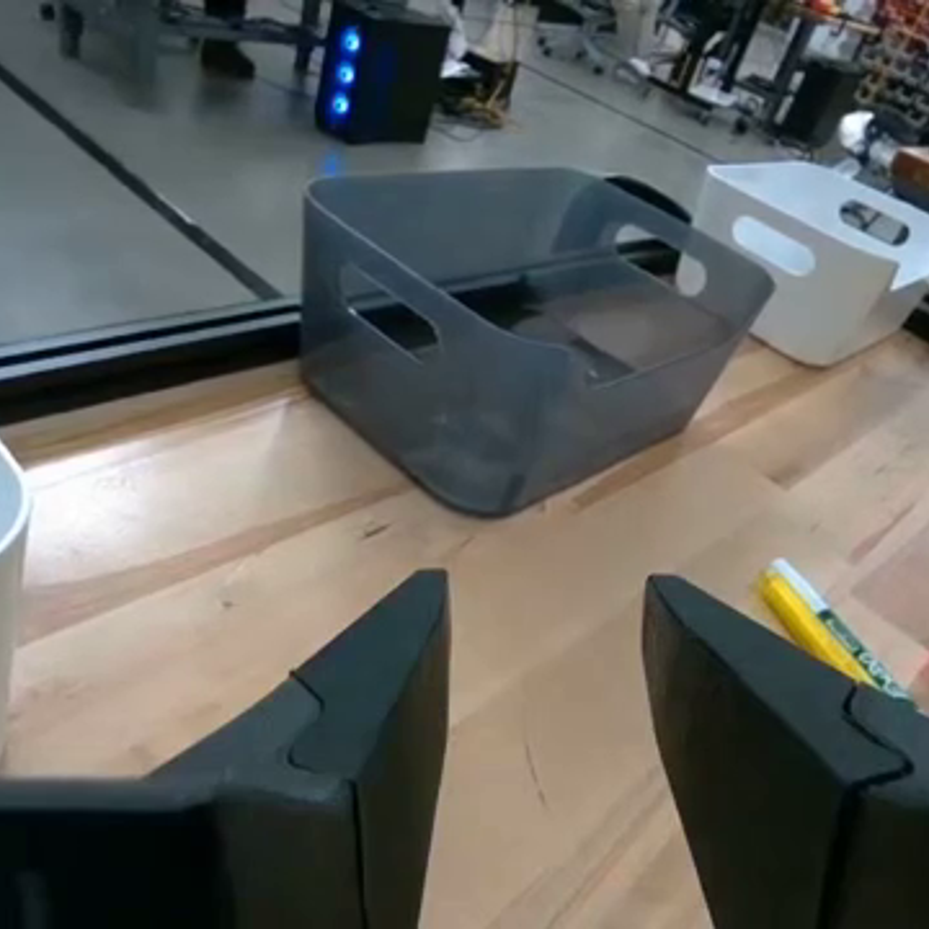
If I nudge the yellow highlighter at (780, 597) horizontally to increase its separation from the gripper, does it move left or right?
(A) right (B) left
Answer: (A) right
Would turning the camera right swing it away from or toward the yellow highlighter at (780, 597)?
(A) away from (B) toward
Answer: (B) toward
